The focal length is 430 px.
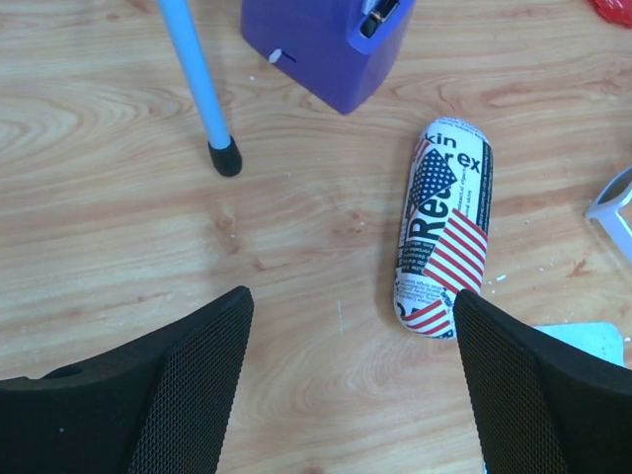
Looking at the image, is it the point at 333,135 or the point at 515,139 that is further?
the point at 515,139

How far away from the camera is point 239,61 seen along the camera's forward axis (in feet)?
1.05

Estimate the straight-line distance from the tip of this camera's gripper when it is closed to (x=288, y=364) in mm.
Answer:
154

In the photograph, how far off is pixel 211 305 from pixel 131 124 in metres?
0.22

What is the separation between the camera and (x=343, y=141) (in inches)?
12.70

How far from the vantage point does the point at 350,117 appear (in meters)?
0.33

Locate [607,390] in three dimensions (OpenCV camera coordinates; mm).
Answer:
(42, 22, 57)

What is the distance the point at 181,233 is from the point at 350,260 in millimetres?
116

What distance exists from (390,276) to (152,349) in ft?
0.77

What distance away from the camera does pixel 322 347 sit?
0.29m

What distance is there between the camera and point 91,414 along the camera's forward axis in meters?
0.06

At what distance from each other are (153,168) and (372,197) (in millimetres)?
154

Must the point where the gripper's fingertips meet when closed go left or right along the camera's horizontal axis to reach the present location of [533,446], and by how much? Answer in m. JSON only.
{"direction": "right", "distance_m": 0.031}

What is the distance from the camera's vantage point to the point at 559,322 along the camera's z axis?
32.3cm

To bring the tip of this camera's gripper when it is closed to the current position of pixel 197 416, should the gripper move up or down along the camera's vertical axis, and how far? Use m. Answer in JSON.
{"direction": "down", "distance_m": 0.022}

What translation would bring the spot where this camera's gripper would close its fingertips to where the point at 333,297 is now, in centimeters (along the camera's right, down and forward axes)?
(0.0, 2.3, 15.0)

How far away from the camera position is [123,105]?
302mm

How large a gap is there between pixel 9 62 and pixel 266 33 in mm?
168

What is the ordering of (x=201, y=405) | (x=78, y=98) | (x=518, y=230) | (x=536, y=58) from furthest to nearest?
(x=536, y=58) → (x=518, y=230) → (x=78, y=98) → (x=201, y=405)

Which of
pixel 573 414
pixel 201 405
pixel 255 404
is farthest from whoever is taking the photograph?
pixel 255 404

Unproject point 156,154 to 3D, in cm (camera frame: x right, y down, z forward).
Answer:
(-10.7, -5.6, 29.9)

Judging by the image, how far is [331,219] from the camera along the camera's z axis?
30.9 centimetres

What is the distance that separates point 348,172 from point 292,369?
146 mm

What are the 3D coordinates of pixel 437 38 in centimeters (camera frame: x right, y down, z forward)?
(10.4, -16.9, 35.5)

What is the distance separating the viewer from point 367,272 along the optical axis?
0.31 meters

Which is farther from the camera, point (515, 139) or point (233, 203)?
point (515, 139)

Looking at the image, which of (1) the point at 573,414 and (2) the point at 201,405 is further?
(2) the point at 201,405
